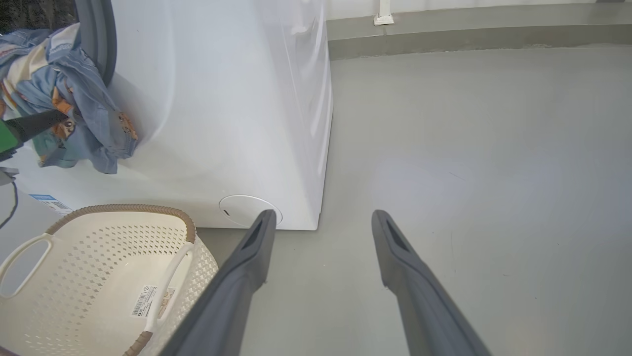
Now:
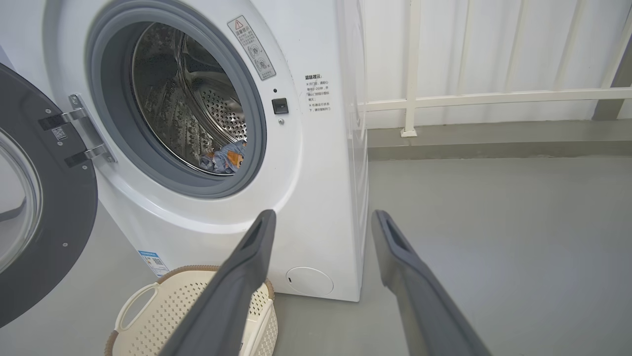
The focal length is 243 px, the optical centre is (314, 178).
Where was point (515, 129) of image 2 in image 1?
[510, 13]
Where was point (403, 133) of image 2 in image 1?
[376, 20]
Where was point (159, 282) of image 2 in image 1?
[50, 232]
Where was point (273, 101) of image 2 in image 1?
out of view
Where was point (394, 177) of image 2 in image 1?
[365, 79]
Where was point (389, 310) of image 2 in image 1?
[353, 234]
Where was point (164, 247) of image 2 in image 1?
[54, 187]
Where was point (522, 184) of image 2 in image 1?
[513, 79]
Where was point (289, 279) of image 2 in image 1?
[225, 211]
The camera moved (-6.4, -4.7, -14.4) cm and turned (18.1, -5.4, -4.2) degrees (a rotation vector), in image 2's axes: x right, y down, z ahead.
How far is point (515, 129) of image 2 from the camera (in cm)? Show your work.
Same point in image 1: (510, 13)
Lens distortion: too large to triangulate
Estimated depth ≈ 104.2 cm
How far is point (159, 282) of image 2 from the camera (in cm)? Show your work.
Same point in image 1: (50, 232)
Lens distortion: too large to triangulate
Estimated depth ≈ 50.9 cm
